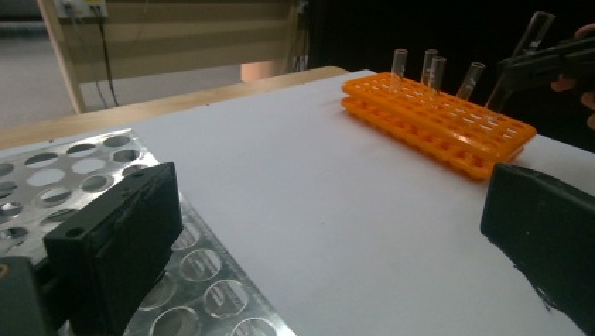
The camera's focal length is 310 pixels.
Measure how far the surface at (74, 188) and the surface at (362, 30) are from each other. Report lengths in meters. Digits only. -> 1.461
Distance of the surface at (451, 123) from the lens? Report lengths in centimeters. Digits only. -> 38.4
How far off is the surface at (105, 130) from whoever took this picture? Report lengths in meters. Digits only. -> 0.378
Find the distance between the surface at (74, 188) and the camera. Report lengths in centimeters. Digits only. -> 18.6
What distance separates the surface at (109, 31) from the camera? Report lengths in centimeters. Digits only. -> 130.4
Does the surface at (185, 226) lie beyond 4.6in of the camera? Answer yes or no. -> Yes
